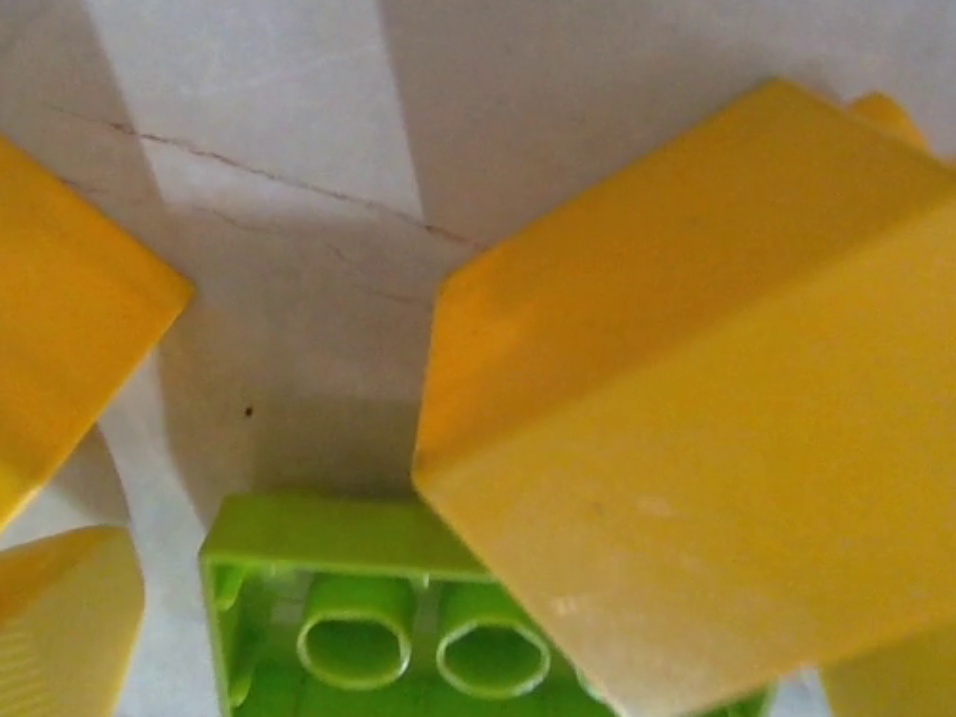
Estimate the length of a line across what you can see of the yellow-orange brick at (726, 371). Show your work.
Physical size ≈ 4.3 cm
Opposite edges: (610, 178), (889, 641)
Size in the image = sqrt((889 - 610)^2 + (641 - 178)^2) = 541 px
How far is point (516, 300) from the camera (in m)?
0.064
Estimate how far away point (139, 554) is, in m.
0.098
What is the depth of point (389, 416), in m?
0.087
